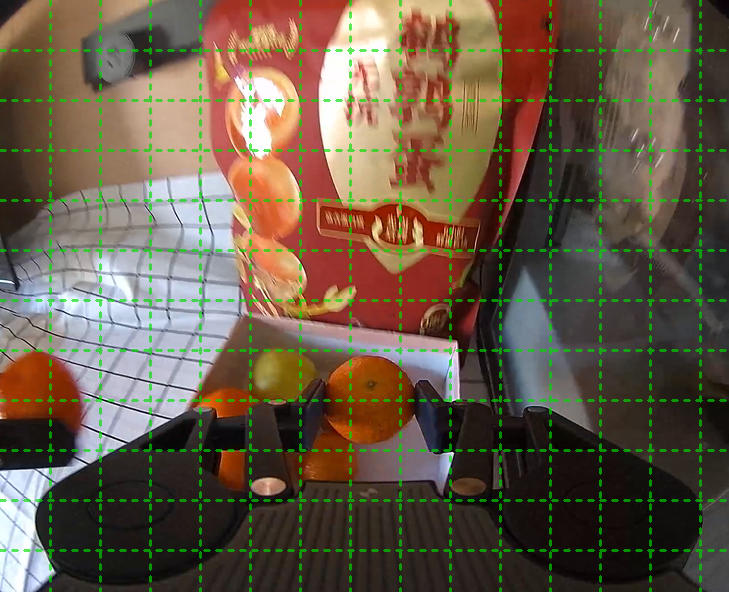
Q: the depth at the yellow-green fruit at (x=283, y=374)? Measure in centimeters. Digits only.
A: 26.4
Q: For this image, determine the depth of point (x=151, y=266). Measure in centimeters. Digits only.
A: 36.5
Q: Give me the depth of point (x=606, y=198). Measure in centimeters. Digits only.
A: 21.3
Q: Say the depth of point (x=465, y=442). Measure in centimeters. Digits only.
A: 7.3
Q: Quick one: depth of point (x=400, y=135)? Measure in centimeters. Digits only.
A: 19.9
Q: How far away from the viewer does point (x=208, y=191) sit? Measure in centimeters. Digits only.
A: 35.3
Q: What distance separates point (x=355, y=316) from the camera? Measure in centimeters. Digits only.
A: 29.1
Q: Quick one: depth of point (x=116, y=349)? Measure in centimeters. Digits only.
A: 34.3
